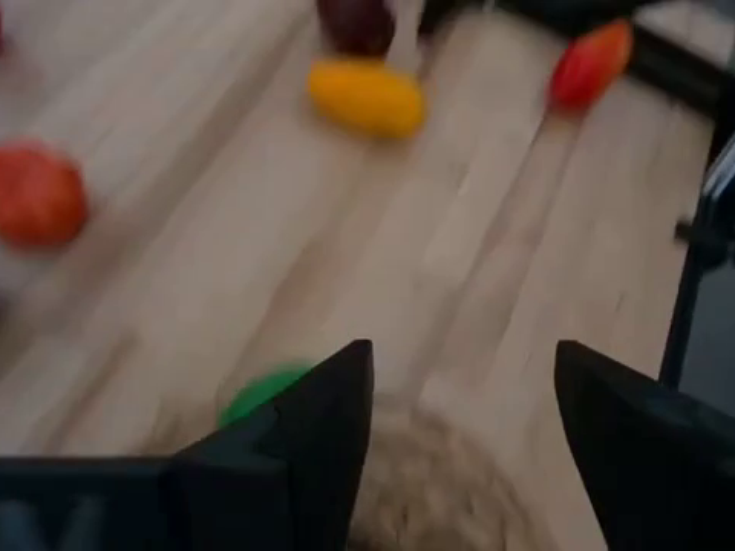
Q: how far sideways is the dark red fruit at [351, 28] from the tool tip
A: 80 mm left
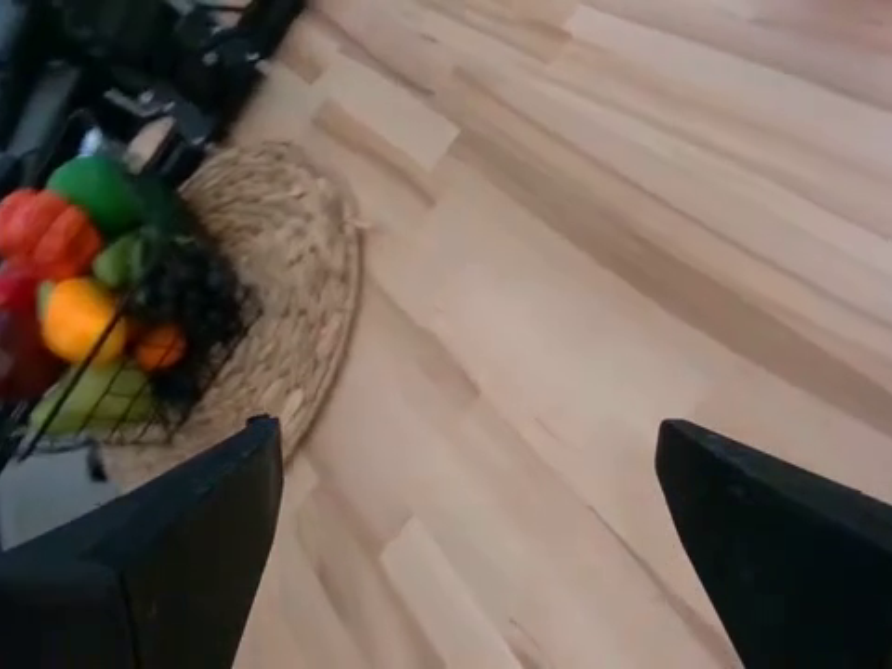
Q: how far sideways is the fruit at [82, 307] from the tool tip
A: 267 mm left
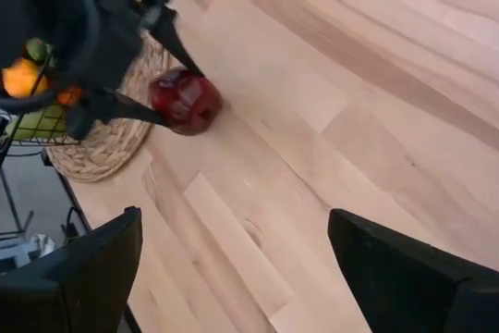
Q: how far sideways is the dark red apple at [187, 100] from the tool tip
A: 37 mm left
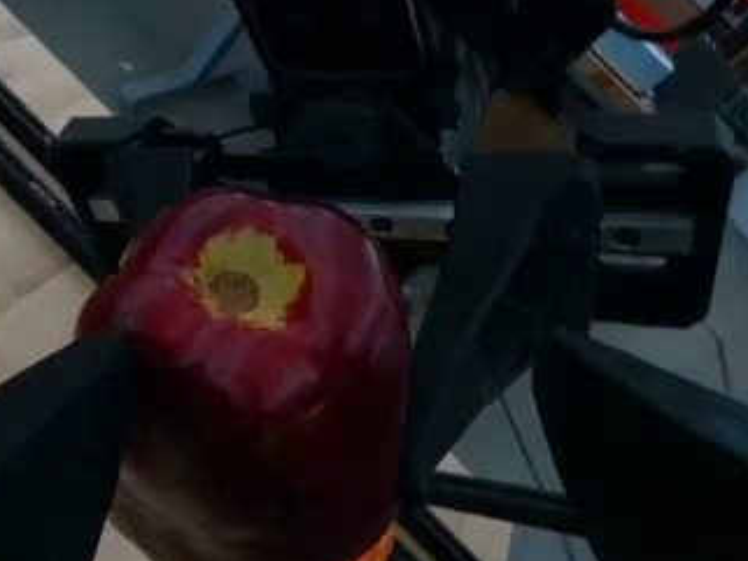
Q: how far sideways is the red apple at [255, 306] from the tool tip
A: 13 mm left
